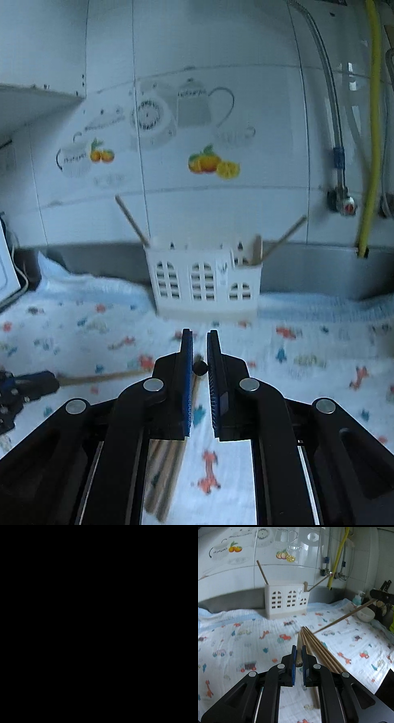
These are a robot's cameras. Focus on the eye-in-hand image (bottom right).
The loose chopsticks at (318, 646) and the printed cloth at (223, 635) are 32.8 centimeters apart.
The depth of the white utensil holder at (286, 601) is 35.4 centimeters.
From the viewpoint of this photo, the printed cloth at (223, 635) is 25.8 centimeters away.
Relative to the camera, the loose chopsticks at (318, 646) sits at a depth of 26.1 centimeters.
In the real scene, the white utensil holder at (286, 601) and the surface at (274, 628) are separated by 11.7 centimeters, point to point.
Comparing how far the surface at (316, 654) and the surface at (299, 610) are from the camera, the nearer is the surface at (316, 654).
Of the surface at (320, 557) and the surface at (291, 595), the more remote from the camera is the surface at (320, 557).
